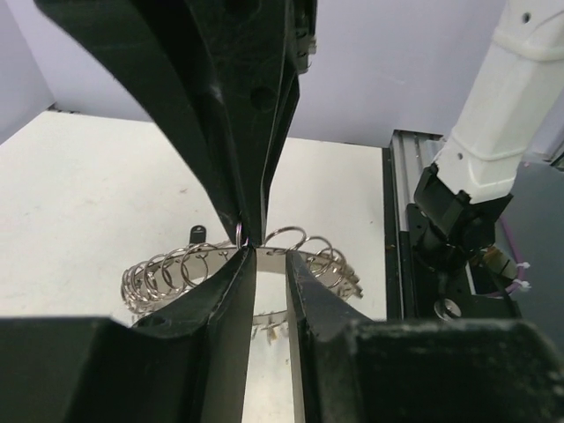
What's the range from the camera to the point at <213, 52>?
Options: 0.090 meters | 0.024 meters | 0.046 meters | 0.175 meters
0.090 meters
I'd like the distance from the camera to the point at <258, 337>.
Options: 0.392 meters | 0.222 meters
0.392 meters
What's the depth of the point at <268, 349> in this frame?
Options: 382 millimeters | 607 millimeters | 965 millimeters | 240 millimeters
382 millimeters
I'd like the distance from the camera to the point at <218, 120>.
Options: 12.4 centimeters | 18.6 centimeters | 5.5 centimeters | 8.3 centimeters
12.4 centimeters
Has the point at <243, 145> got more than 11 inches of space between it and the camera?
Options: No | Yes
No
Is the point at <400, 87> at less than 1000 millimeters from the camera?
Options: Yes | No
Yes
